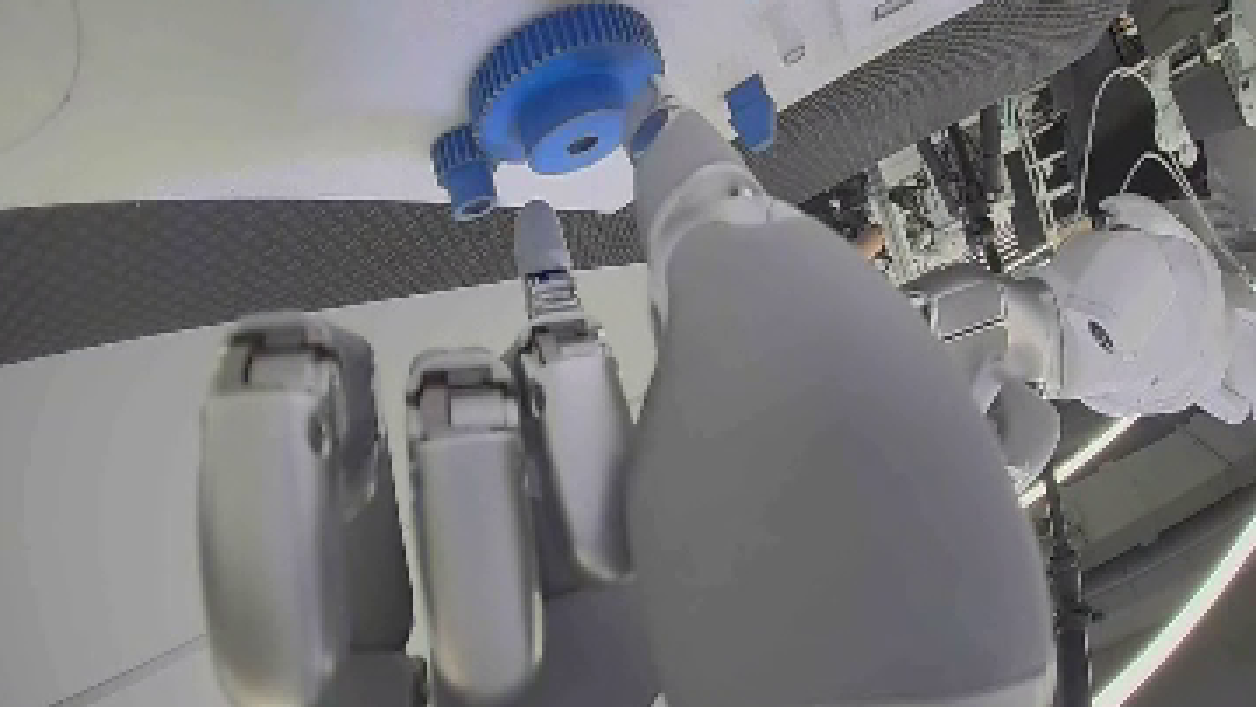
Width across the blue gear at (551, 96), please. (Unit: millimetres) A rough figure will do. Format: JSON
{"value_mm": 58}
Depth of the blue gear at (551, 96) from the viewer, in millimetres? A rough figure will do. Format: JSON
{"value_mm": 127}
